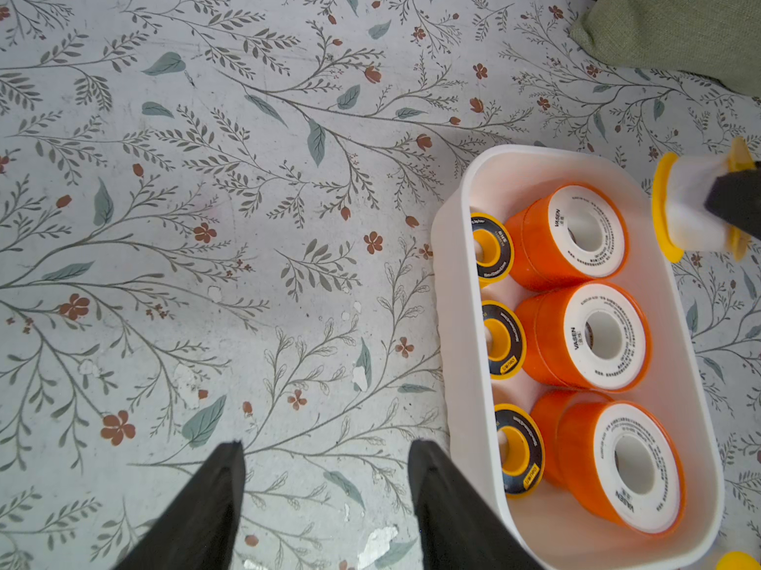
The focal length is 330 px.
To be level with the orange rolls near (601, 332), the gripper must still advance 14 cm.
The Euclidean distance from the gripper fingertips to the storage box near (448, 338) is 16 cm.
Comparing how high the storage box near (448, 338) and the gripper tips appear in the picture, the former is higher.
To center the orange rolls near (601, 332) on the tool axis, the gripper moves 20 cm to the right and 6 cm down.
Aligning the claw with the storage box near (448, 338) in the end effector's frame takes 8 cm to the right and 5 cm down.
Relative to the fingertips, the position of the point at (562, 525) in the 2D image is lower.
